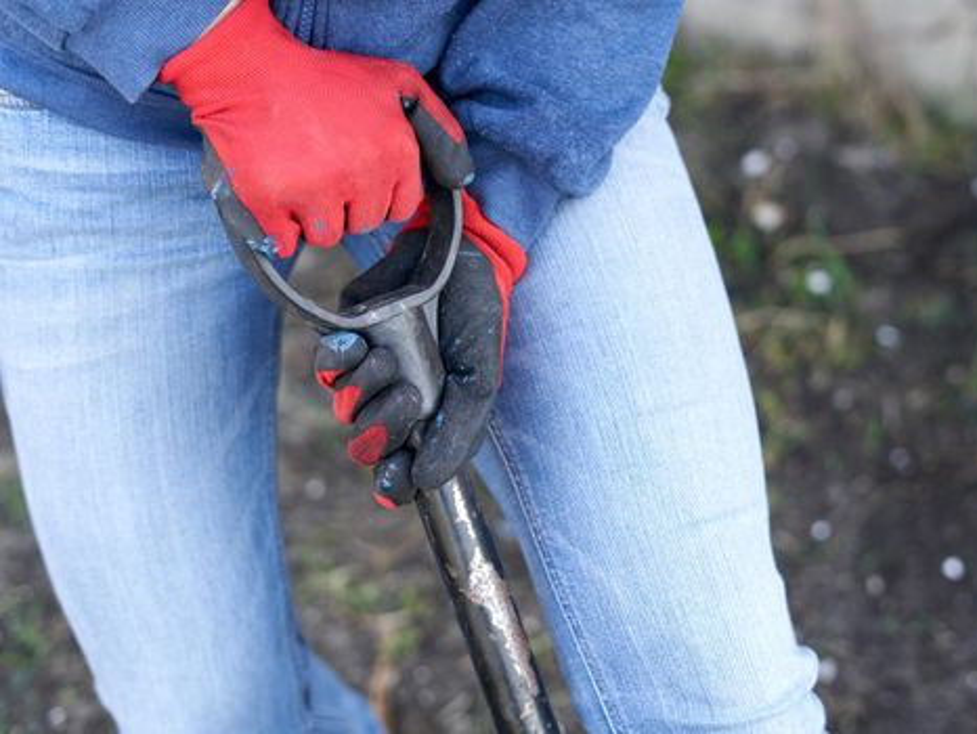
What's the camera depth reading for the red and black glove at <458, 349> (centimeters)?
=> 108.9 cm
